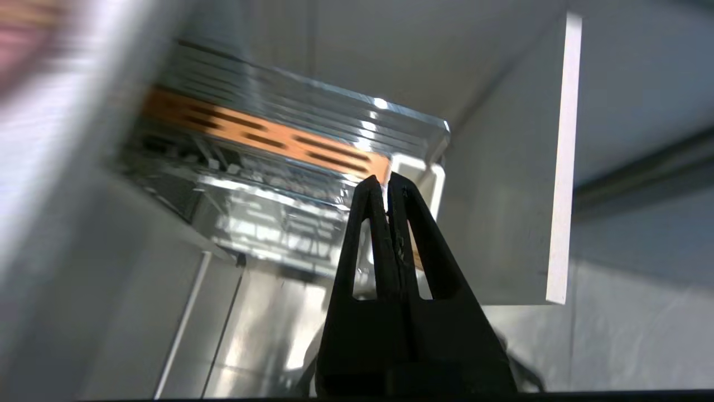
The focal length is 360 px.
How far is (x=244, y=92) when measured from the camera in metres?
0.638

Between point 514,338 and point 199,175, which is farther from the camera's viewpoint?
point 514,338

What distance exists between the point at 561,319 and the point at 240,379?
0.922 m

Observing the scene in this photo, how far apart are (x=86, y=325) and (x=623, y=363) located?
129.7 cm

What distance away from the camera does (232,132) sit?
53.5 cm

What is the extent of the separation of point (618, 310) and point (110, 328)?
4.167 feet

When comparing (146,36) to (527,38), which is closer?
(146,36)

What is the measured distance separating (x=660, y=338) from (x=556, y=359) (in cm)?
34.1

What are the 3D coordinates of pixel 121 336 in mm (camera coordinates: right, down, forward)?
(-255, 141, 390)

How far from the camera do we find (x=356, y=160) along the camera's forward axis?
53.2 cm

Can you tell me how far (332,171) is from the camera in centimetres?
53.0

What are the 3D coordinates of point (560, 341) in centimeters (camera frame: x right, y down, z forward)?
(58.9, 39.2, 103.9)

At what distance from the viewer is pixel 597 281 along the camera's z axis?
109.3cm

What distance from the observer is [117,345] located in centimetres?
38.9

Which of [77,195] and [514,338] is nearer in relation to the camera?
[77,195]

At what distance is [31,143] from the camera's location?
22.9cm

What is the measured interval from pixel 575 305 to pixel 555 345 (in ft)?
0.451

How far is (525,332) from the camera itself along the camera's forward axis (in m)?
1.035

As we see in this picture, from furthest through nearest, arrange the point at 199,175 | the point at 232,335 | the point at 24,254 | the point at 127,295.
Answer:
the point at 232,335 → the point at 199,175 → the point at 127,295 → the point at 24,254

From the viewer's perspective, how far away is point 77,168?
24.3cm

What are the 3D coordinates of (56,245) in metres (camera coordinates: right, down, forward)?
(-0.204, 0.027, 0.245)

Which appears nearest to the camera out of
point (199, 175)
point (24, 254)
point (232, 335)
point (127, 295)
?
point (24, 254)

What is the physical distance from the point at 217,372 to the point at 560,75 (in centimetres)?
98.6
